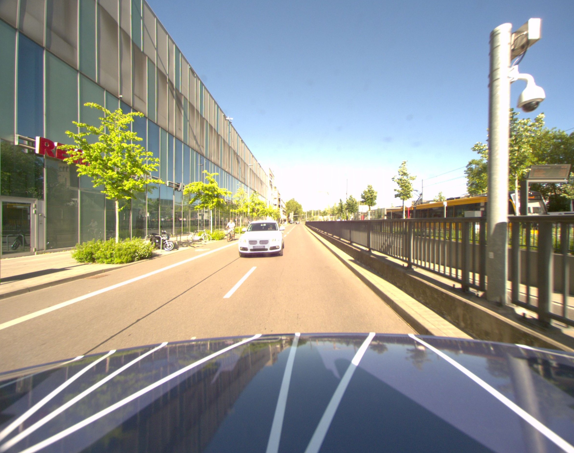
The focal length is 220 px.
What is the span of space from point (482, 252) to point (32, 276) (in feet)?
37.0

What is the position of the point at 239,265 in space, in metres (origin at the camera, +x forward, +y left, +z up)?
(8.65, 1.77, -1.49)

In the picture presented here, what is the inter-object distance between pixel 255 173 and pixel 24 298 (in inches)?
2050

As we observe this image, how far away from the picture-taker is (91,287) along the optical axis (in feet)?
21.3

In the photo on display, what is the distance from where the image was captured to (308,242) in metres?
16.8

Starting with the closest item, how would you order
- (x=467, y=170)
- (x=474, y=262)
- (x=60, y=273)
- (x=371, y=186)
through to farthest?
(x=474, y=262) < (x=60, y=273) < (x=371, y=186) < (x=467, y=170)

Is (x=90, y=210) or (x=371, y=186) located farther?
(x=371, y=186)

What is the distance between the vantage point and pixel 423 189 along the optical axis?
139 feet

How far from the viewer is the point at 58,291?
6.22m

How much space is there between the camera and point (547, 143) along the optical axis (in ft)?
127

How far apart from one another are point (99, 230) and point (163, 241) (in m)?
4.03

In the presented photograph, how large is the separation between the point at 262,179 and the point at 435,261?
2518 inches

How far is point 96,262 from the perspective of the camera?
350 inches

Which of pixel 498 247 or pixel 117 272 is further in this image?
pixel 117 272

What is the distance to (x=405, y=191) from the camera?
1857 cm

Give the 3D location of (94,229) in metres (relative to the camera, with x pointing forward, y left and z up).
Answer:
(12.79, 10.56, -0.14)

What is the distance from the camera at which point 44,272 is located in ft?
25.6

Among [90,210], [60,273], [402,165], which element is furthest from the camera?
[402,165]

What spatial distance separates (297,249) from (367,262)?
266 inches

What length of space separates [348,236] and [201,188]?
43.0 ft

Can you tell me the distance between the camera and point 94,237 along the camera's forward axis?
42.0 ft

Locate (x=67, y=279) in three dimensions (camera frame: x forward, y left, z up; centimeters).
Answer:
(694, 645, -158)
